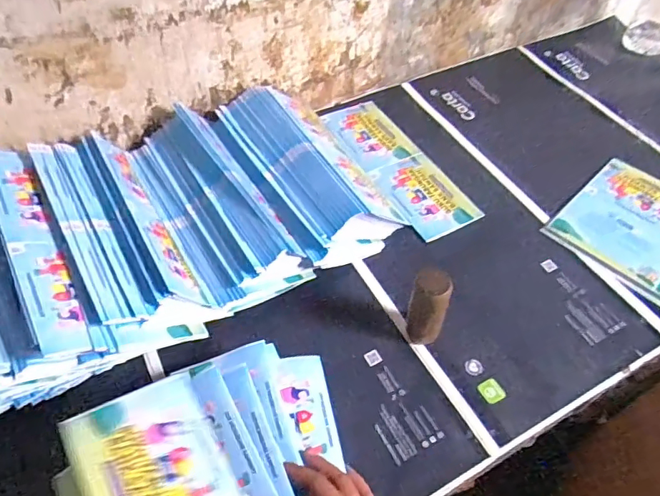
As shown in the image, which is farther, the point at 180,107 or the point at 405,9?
the point at 405,9

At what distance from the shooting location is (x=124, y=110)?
2.316 feet

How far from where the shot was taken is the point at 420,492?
48.1 cm

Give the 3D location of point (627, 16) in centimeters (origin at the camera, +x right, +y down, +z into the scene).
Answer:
(64.7, -50.4, 107.0)

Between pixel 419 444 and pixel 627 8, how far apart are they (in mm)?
1078

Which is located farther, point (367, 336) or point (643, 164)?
point (643, 164)

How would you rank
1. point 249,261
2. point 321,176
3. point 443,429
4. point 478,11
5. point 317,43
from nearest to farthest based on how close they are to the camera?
point 443,429
point 249,261
point 321,176
point 317,43
point 478,11

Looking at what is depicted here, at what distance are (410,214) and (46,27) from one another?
516mm

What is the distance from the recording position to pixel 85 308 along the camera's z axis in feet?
1.671

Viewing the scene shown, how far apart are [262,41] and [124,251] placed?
38.6 cm

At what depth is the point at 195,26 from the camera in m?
0.678

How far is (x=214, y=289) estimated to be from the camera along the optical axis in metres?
0.589

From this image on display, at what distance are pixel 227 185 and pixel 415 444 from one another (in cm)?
39.7

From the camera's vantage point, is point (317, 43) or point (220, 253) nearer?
point (220, 253)

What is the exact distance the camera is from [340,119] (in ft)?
2.763

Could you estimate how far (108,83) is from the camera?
0.669 metres

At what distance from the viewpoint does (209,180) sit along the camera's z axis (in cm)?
66.7

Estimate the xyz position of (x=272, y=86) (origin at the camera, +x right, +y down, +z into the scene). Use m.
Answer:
(-0.094, -0.262, 0.803)

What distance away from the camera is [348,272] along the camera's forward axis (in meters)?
0.652

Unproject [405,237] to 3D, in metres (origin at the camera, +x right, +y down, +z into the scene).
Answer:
(0.108, -0.015, 0.694)

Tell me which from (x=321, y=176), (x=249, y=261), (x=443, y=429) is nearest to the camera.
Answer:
(x=443, y=429)

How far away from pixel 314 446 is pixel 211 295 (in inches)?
8.33

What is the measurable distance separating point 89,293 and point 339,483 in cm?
31.8
